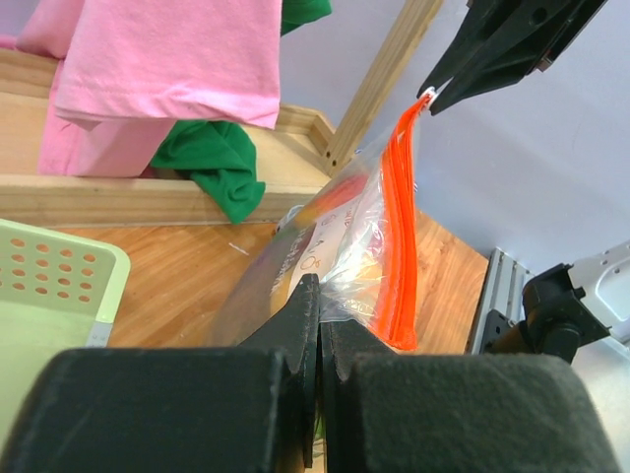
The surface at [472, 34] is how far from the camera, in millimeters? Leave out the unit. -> 248
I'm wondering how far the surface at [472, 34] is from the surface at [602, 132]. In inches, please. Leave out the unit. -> 19.7
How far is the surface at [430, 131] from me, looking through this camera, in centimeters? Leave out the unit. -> 72.6
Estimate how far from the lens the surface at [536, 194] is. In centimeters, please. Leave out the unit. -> 68.6
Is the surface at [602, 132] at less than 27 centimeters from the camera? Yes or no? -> no
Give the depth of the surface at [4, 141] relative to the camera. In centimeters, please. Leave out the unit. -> 40.2
